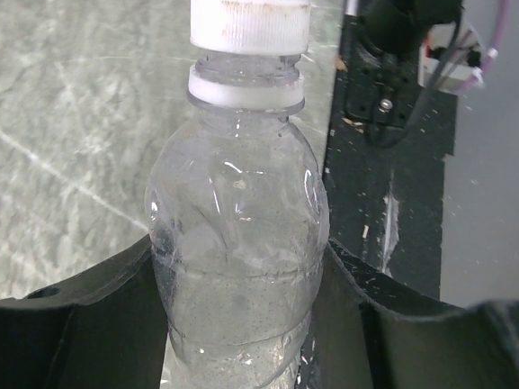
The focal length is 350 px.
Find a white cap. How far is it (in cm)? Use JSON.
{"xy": [235, 22], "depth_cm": 7.6}
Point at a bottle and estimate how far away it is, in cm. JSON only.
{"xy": [237, 203], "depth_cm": 9.1}
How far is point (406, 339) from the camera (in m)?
0.050
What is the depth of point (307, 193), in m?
0.098
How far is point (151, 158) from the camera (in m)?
0.318
